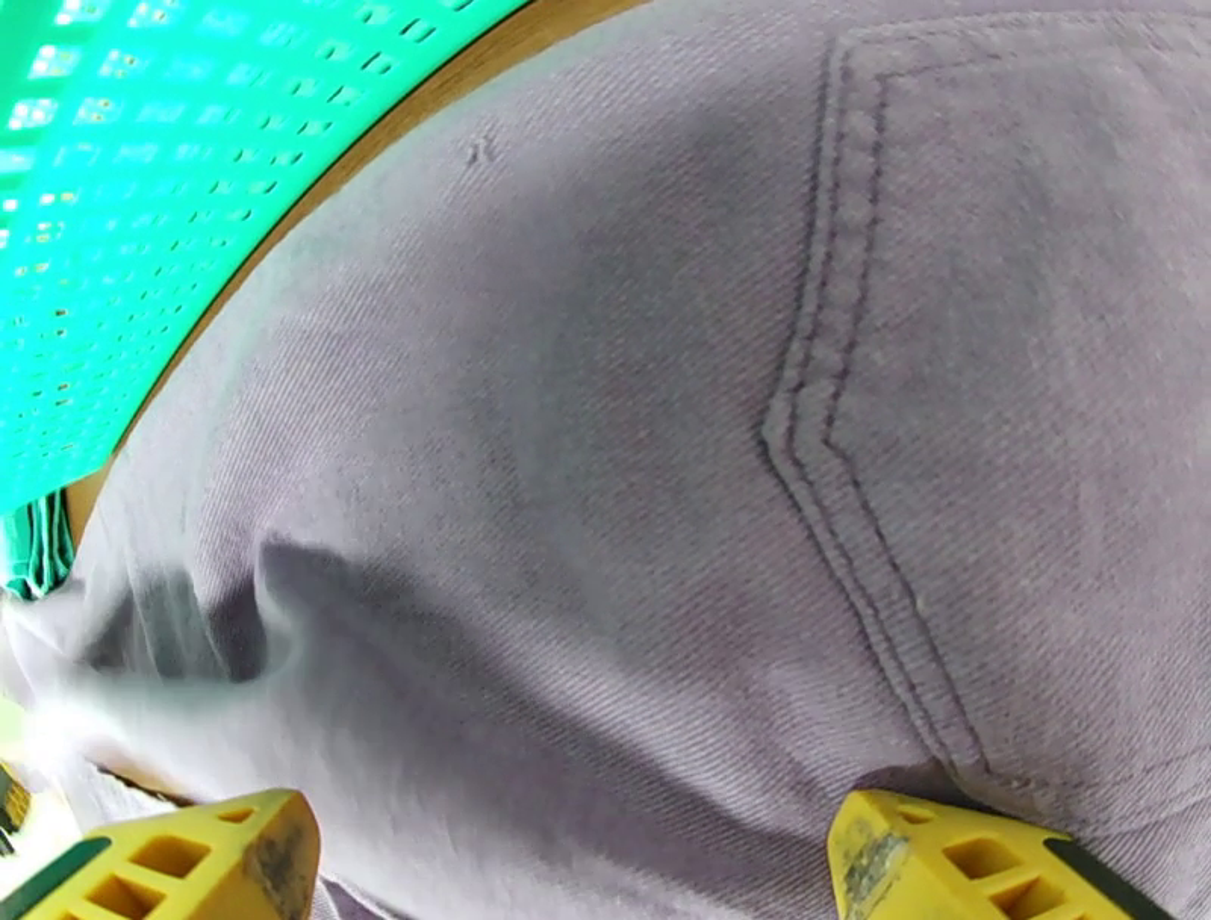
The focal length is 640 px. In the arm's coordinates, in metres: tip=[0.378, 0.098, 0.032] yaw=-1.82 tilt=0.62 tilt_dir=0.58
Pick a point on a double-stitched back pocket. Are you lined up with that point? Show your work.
Double-stitched back pocket: at (984, 380)
Going straight down, the gripper lands at: (650, 779)
Gap right in the image: about 0.051 m
Gap up in the image: about 0.067 m
Image right, in the arm's axes = (cos(yaw), sin(yaw)) = (cos(-1.82), sin(-1.82)) = (-0.247, -0.969)
Image up, in the arm's axes = (-sin(yaw), cos(yaw)) = (0.969, -0.247)
Move = gap right * image right + gap up * image up = 0.051 * (-0.247, -0.969) + 0.067 * (0.969, -0.247) = (0.052, -0.066) m
New position = tip + move = (0.378, 0.098) + (0.052, -0.066) = (0.430, 0.032) m
Distance to move = sqrt(0.052^2 + (-0.066)^2) = 0.084 m
Lined up (within 0.02 m)? 0.084 >= 0.02, so no
